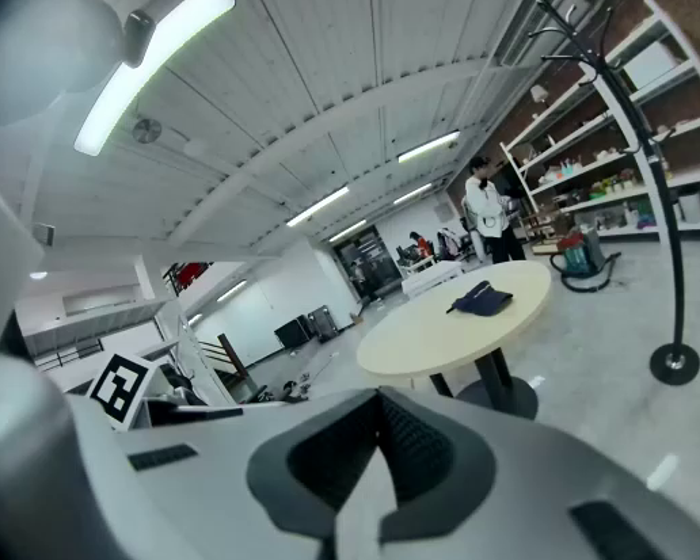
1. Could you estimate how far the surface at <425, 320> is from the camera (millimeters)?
Approximately 908 mm
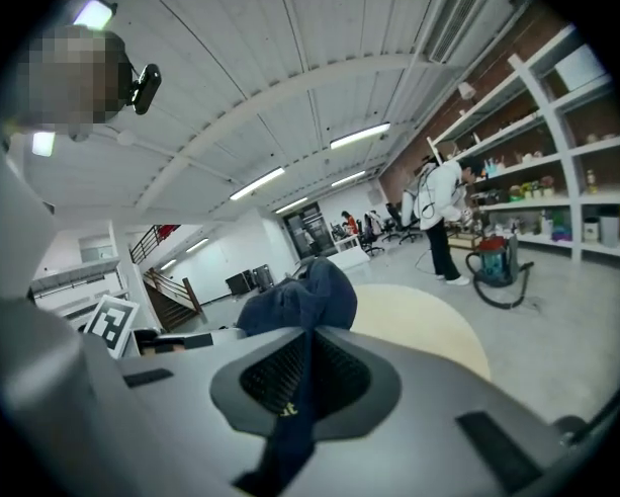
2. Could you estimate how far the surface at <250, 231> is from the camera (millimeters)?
Approximately 4716 mm
